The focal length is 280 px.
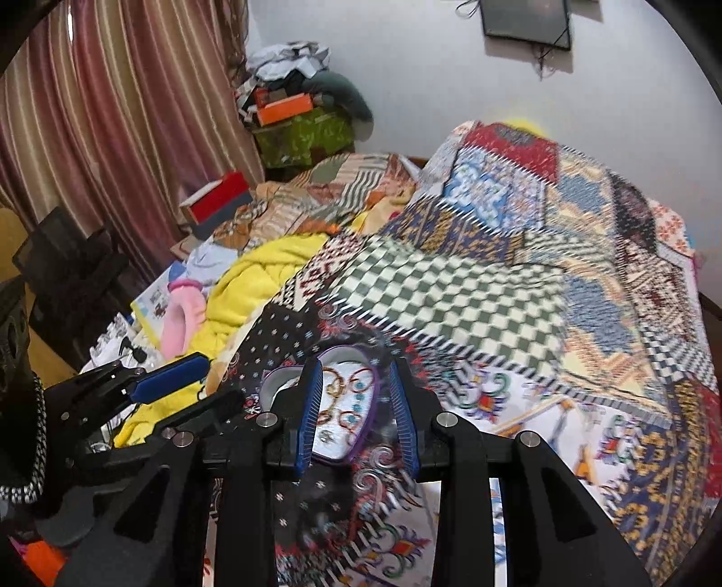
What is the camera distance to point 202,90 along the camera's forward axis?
3.685 ft

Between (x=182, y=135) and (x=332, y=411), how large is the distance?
1726mm

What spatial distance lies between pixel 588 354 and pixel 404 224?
366mm

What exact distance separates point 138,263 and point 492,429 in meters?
1.80

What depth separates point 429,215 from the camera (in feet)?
1.49

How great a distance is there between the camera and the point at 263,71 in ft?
3.55

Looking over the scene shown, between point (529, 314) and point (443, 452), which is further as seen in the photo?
point (529, 314)

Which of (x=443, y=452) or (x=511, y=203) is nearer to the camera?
(x=443, y=452)

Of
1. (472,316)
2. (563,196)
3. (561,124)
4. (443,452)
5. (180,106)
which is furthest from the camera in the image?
(180,106)

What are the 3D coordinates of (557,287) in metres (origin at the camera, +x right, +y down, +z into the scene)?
(0.235, -0.013, 0.255)

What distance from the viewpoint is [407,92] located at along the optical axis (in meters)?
1.17

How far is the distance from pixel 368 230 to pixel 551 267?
333 millimetres

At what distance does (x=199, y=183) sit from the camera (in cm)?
140.6

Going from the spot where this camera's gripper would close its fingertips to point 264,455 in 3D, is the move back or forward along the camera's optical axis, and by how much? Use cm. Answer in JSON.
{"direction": "back", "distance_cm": 6.5}

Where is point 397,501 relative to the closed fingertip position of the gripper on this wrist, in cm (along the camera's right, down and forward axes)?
(3.3, 11.6, 3.9)

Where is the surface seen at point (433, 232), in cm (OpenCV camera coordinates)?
(13.5, -11.0, 44.0)

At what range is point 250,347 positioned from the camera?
317mm

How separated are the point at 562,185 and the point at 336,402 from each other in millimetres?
628

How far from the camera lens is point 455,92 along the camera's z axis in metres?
1.03

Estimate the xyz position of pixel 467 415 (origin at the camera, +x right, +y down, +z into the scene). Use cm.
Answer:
(9.7, 9.8, 20.7)

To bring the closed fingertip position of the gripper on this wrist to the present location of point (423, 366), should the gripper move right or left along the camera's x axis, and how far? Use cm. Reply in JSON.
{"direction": "right", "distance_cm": 6.4}

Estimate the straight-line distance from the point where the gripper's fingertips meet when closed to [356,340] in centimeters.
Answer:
14.4

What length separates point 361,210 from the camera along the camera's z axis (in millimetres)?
847

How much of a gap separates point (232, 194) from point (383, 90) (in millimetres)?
1005

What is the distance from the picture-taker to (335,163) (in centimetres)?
102.3

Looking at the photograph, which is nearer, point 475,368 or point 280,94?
point 475,368

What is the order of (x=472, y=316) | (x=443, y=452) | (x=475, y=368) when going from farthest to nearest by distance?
(x=472, y=316)
(x=475, y=368)
(x=443, y=452)
